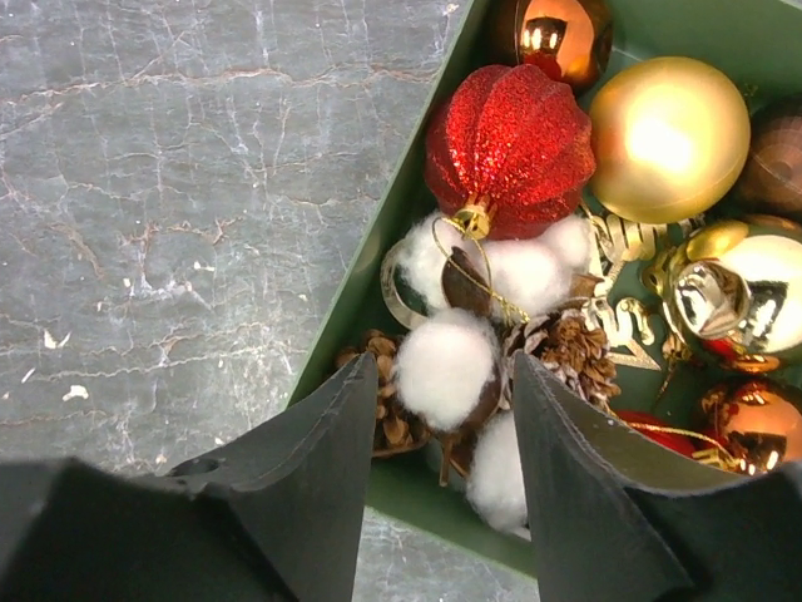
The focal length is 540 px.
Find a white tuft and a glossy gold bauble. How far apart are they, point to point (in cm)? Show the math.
White tuft: at (446, 354), depth: about 16.1 cm
Glossy gold bauble: at (668, 112), depth: about 17.5 cm
Gap in the image plane: about 10.5 cm
Depth gap = 17.5 - 16.1 = 1.4 cm
Straight-line distance = sqrt(gap in the image plane^2 + depth gap^2) = sqrt(10.5^2 + 1.4^2) = 10.6 cm
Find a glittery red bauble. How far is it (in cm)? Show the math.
Position in the image: (509, 151)
Edges: (506, 66), (512, 238)
Span in the image = sqrt((512 - 506)^2 + (238 - 66)^2) = 172 px
Real span: about 5.3 cm
Depth = focal length * real span / span in the image = 540 * 5.3 / 172 = 16.6 cm
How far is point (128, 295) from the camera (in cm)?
23.0
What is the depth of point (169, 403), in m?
0.230
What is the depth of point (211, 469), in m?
0.071
